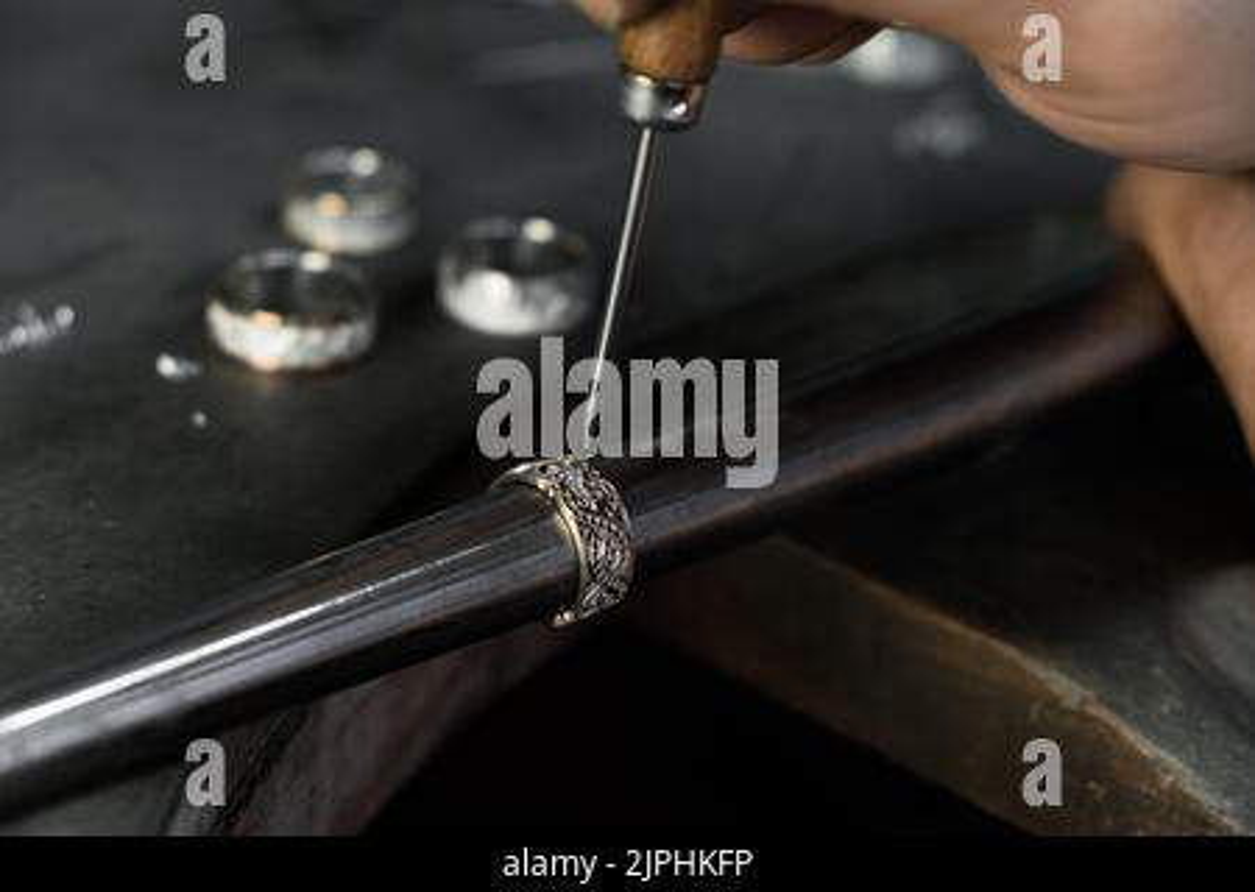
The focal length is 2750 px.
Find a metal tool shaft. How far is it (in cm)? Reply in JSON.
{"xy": [620, 274], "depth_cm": 34.6}
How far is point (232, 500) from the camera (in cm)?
34.9
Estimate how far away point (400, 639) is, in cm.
30.9
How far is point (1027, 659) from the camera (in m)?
0.353
